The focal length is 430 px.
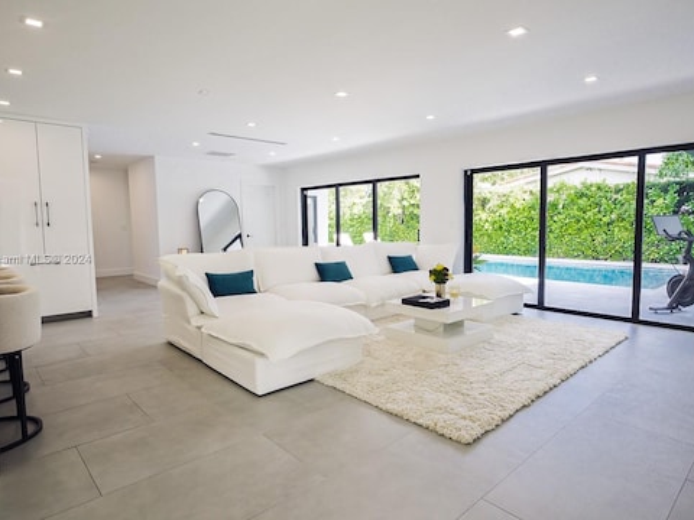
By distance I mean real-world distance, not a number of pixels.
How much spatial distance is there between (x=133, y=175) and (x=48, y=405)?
24.5 feet

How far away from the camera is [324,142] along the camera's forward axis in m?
7.02

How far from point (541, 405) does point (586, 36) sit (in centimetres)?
265

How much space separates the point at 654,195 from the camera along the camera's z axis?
4.85 metres

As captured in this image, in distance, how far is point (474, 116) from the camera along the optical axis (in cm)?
532

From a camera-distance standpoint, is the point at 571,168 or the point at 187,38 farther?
the point at 571,168

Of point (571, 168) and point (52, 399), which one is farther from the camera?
point (571, 168)

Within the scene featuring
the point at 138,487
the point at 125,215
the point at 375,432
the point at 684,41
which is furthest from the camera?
the point at 125,215

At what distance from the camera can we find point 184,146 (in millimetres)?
7433

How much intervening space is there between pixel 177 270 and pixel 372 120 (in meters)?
3.16

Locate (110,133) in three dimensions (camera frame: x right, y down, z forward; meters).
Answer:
(-3.42, -1.84, 6.39)

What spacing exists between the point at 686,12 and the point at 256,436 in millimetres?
3788

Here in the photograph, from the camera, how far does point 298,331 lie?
3183mm

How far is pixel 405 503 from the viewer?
6.15 ft

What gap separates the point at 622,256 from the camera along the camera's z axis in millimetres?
5169

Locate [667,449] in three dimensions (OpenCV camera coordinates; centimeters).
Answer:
(175, 104, 224)

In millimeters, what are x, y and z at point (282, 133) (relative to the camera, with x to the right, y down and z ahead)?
(-936, -1867, 6355)

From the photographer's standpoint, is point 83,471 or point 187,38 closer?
point 83,471

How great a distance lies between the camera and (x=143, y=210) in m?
9.04

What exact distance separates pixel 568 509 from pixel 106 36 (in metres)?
4.01

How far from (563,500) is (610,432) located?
83cm

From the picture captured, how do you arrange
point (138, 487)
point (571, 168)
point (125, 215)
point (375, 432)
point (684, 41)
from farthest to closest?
point (125, 215), point (571, 168), point (684, 41), point (375, 432), point (138, 487)

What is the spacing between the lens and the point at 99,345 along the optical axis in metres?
4.51
